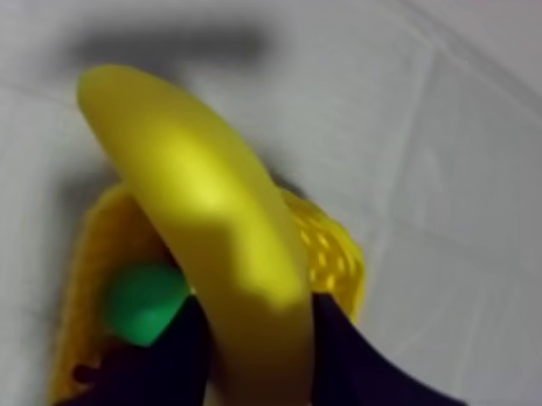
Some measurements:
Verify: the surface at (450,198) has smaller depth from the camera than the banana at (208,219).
No.
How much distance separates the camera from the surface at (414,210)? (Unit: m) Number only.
0.415
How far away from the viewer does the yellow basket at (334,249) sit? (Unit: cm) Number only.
29.1
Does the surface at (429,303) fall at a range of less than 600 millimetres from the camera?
Yes.
